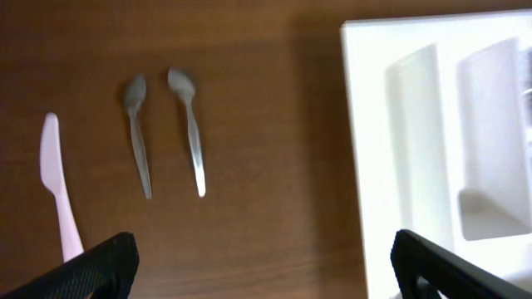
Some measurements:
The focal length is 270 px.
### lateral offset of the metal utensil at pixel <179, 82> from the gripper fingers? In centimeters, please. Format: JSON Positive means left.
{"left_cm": 9}

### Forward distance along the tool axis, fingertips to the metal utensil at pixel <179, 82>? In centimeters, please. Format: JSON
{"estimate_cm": 22}

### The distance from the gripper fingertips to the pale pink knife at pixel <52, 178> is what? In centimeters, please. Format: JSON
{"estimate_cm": 29}

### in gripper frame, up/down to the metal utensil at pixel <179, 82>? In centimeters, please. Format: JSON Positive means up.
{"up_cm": 1}

